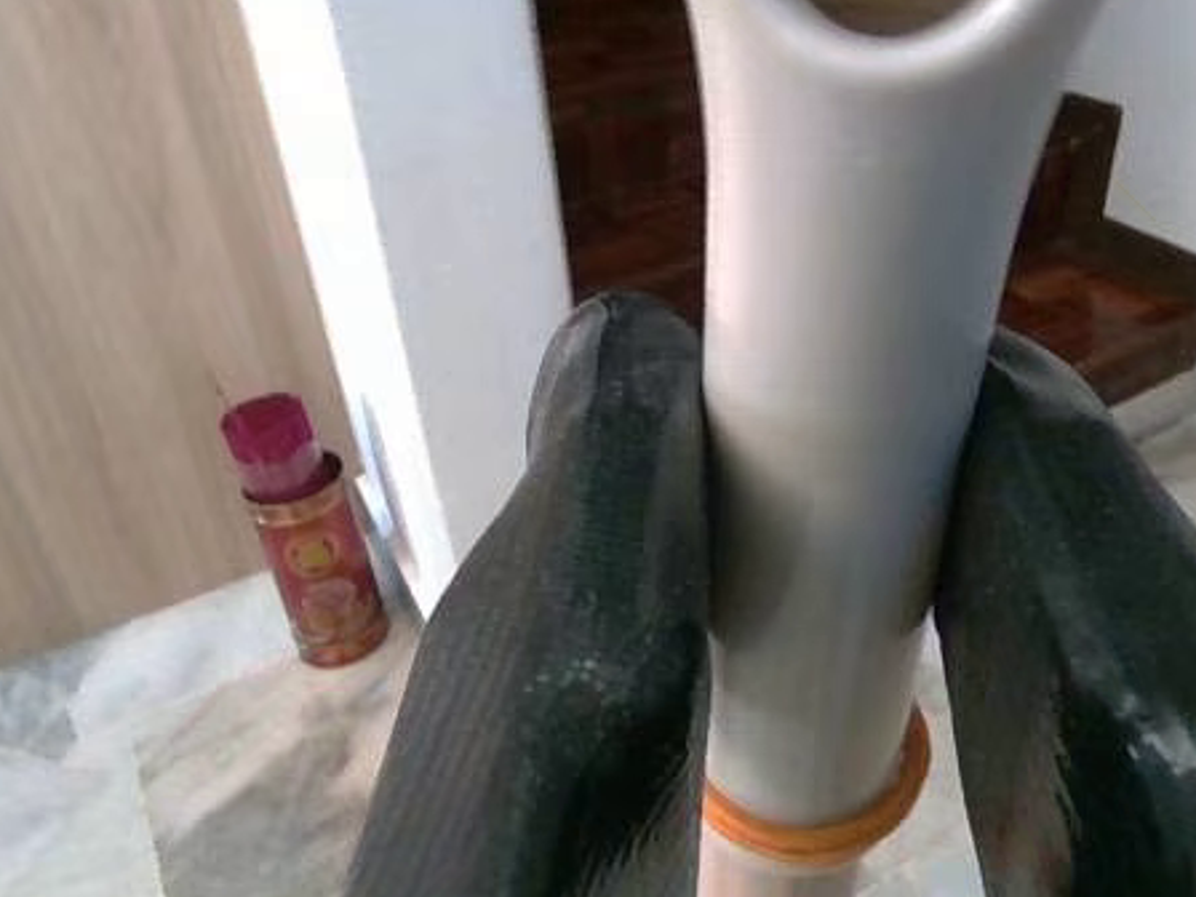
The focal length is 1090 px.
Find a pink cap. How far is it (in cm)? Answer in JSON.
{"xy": [273, 439], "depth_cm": 100.3}
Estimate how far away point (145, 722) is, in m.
1.074
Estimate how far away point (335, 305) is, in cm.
106.4
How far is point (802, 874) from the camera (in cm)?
10.5
